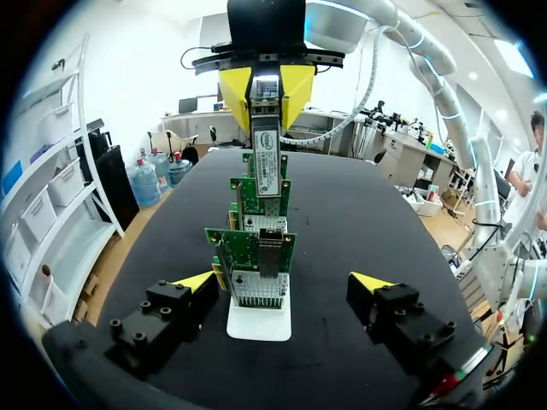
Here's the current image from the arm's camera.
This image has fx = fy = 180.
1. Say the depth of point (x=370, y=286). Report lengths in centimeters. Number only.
8.2
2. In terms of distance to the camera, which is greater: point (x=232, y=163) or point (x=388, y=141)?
point (x=388, y=141)
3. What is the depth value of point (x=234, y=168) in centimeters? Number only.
53.7
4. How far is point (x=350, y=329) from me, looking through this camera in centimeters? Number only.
19.1
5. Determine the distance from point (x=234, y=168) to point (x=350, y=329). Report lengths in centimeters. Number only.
51.1
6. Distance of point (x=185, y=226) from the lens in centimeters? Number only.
32.2
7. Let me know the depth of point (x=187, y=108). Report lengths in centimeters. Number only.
209.8
